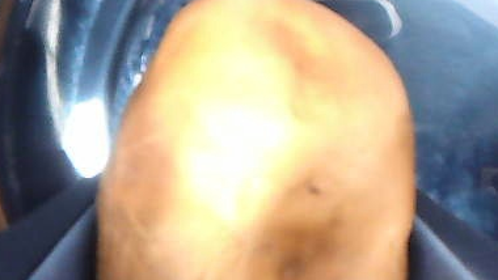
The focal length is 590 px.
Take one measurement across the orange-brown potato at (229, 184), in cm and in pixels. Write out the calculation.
Actual span ≈ 5.0 cm
Endpoints: (103, 178), (414, 193)
Span in the image = sqrt((414 - 103)^2 + (193 - 178)^2) = 311 px
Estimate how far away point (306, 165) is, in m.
0.08
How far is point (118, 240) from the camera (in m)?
0.09
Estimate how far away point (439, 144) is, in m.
0.17
